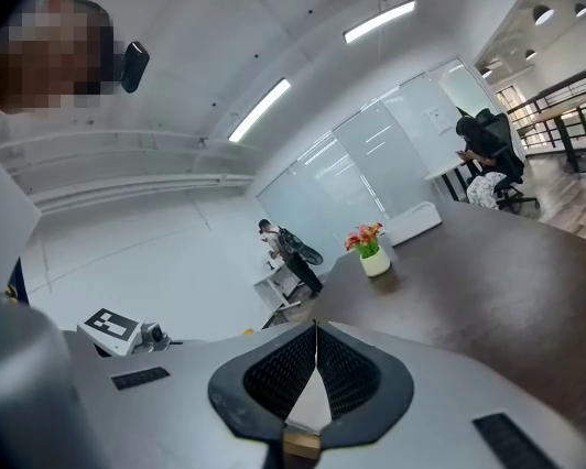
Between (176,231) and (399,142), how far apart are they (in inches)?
152.05

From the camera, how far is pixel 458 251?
1.091 feet

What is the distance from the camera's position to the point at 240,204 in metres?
3.628

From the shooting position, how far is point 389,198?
8.460ft

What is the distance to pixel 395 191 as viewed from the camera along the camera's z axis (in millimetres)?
2494

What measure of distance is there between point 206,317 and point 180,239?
1.212 m

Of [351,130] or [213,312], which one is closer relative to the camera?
[213,312]

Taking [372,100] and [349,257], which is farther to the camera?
[372,100]

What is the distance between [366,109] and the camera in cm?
235.9

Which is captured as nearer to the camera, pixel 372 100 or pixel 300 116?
pixel 372 100

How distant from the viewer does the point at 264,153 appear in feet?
11.206

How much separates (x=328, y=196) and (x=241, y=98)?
229.6 cm

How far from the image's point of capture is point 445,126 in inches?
70.95

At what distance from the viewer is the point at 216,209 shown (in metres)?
3.111

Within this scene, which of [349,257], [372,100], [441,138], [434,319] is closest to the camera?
[434,319]

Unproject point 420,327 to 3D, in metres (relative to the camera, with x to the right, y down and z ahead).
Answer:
(0.244, 0.184, 0.242)

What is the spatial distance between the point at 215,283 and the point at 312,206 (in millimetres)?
2206

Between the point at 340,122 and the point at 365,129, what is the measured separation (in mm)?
457

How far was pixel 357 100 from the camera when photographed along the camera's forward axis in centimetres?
237.8

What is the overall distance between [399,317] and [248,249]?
121.88 inches

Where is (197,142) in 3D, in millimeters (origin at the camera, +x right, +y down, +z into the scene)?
(-1841, -1726, 2797)

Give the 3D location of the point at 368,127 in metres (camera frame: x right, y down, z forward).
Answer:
(1.256, -1.894, 2.429)

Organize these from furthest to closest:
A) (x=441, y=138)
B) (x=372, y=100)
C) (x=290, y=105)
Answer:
(x=290, y=105), (x=372, y=100), (x=441, y=138)
